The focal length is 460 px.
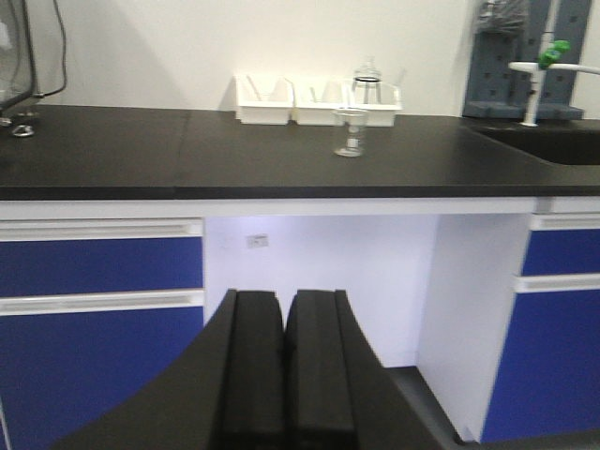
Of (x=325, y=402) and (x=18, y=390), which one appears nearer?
(x=325, y=402)

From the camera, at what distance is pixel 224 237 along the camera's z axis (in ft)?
3.972

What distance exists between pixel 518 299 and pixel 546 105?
86.3 cm

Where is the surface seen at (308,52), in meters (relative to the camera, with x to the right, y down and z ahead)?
(0.063, -0.473, 1.441)

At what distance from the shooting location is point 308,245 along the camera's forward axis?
49.44 inches

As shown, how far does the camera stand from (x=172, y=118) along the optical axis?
128.0 centimetres

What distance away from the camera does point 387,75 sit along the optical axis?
1509mm

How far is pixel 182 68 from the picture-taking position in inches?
54.94

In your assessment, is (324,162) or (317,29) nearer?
(324,162)

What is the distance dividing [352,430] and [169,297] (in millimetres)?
838

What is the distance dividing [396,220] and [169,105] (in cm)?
76.1

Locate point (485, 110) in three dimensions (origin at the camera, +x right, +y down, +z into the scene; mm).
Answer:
(625, -301, 1486)

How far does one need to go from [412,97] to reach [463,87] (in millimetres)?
181

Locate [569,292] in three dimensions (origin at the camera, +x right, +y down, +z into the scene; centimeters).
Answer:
(60.6, 18.8, 101.1)

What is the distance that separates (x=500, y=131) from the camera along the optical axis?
55.44 inches

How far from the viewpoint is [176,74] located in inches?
55.04

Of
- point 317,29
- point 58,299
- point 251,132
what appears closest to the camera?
point 58,299

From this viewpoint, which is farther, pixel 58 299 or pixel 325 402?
pixel 58 299

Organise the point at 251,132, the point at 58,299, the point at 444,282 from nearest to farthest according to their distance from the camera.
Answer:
the point at 58,299
the point at 251,132
the point at 444,282

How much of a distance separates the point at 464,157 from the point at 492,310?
0.357 meters

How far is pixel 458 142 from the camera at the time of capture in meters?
1.189

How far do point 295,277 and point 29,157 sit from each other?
70.7 cm

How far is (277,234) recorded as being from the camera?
4.043 ft
